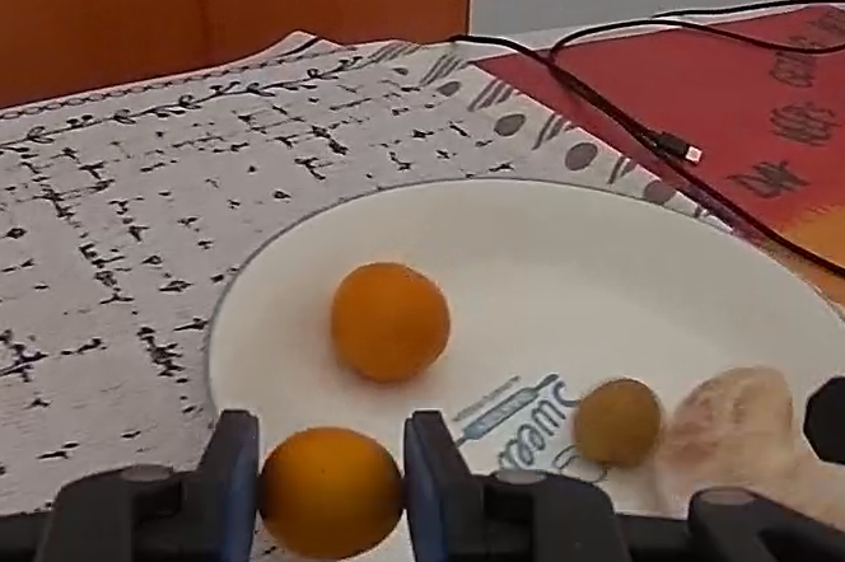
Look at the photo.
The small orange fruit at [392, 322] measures four centimetres across.
